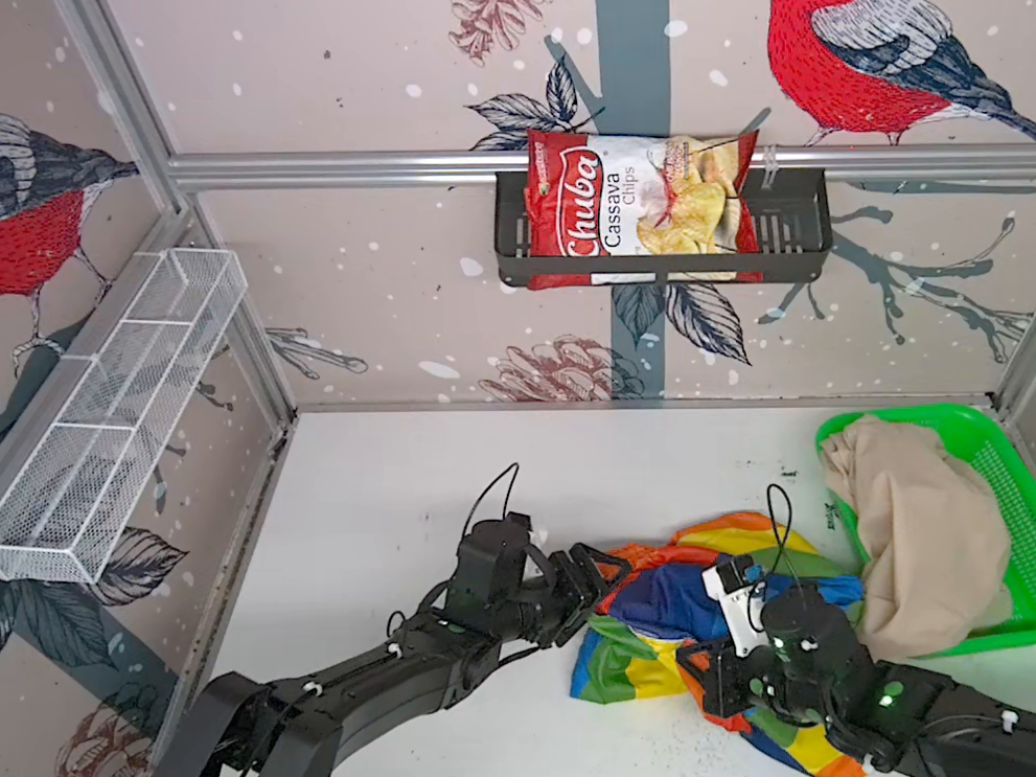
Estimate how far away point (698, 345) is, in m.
1.231
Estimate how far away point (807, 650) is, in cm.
61.9
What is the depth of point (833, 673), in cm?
62.7
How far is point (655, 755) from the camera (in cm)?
87.7
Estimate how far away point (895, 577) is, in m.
0.845
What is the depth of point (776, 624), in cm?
63.7
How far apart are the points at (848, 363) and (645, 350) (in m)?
0.337
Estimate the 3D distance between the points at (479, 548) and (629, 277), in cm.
41.1
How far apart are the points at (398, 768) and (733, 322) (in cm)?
79.2
